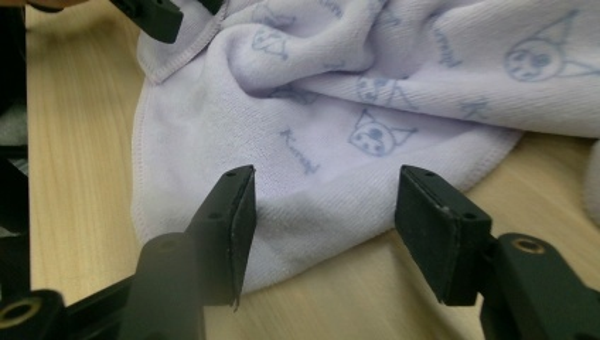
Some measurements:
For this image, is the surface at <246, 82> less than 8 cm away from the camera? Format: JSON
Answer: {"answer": false}
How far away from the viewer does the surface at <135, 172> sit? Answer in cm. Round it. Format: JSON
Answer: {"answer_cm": 16}
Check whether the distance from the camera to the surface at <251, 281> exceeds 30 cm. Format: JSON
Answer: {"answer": false}
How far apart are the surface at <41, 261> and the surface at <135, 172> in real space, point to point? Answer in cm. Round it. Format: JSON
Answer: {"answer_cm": 6}
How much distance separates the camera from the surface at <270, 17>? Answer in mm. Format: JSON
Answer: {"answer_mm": 169}
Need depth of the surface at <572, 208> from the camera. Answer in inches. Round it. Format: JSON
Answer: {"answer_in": 4}
